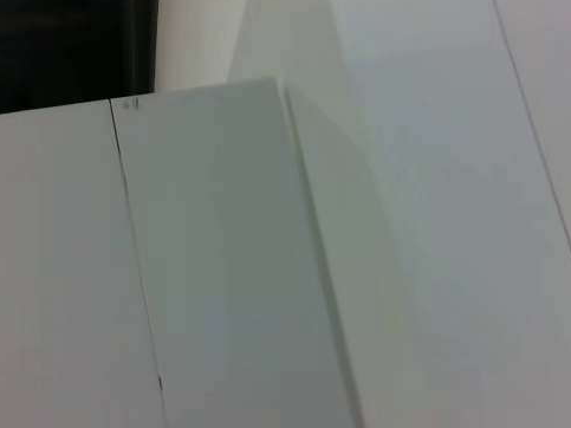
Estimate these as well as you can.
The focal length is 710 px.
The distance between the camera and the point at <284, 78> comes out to 1.55 m.
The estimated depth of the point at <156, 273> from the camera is 1.46 m.
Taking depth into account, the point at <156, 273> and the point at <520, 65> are 0.93 m apart.
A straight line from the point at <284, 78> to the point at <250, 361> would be 0.60 m long.
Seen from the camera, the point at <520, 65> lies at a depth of 0.72 m.
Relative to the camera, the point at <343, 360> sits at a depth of 1.43 m.
